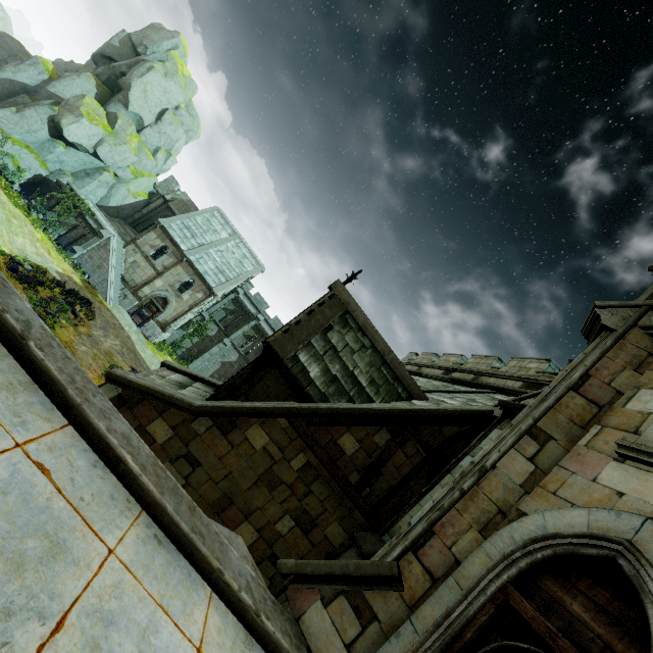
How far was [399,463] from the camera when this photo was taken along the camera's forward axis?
9.11 metres

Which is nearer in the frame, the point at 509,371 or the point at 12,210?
the point at 509,371

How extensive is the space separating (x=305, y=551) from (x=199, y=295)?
2741 centimetres

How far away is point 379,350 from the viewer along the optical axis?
36.1 ft

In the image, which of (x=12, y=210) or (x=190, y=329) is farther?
(x=190, y=329)

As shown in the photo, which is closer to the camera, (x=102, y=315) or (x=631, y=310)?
(x=631, y=310)

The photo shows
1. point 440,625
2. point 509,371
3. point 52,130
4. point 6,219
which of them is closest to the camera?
point 440,625

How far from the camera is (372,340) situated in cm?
1098

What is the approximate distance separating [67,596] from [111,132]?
37.7m

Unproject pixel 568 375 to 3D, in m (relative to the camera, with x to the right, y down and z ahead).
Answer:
(4.16, 0.85, 5.61)

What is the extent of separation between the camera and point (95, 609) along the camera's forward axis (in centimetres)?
256

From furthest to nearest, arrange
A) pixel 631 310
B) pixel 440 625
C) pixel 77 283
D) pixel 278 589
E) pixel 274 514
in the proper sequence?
pixel 77 283 → pixel 274 514 → pixel 631 310 → pixel 278 589 → pixel 440 625

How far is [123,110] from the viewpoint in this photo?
1235 inches

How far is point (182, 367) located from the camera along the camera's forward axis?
39.1 feet

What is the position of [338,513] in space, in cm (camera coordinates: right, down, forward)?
(31, 499, 870)

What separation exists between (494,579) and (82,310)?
25754 mm

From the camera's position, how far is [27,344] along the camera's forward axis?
3.68 m

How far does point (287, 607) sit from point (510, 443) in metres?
4.15

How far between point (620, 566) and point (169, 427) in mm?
8277

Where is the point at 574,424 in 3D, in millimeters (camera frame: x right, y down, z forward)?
(3864, 1531, 5078)

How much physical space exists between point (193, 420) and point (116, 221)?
108ft

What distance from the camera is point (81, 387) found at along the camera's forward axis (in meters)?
4.00

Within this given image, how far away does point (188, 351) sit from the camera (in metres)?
35.2
